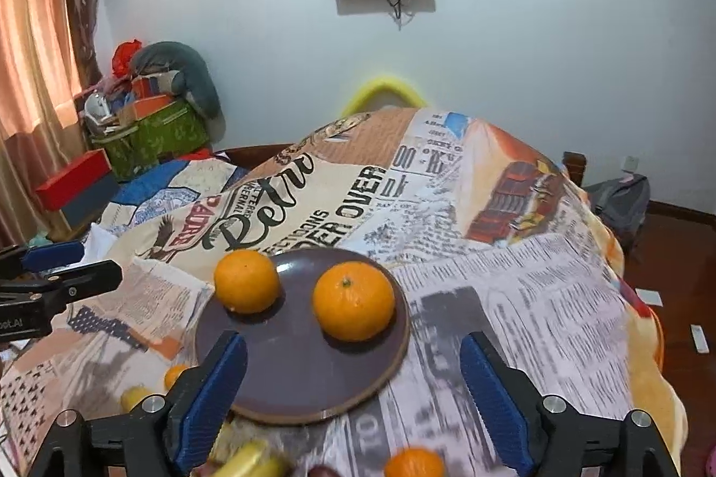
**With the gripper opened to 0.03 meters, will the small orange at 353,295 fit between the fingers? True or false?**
False.

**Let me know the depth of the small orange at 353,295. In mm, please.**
~253 millimeters.

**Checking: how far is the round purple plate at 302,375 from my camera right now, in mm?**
~255 millimeters.

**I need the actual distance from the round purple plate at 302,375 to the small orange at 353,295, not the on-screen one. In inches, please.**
~3.1 inches.

